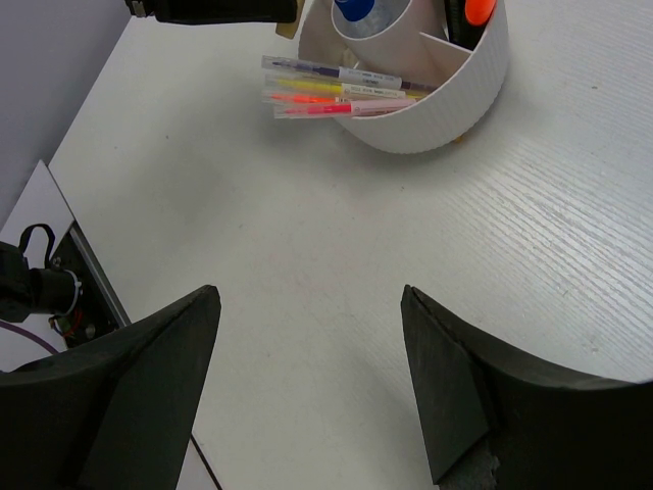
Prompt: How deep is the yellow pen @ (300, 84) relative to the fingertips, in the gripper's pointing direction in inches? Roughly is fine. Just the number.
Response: 7

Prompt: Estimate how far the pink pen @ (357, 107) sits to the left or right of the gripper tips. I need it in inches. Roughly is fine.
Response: right by 1

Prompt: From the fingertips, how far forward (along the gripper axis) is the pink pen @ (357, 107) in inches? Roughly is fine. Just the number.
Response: 7

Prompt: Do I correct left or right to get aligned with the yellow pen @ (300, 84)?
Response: left

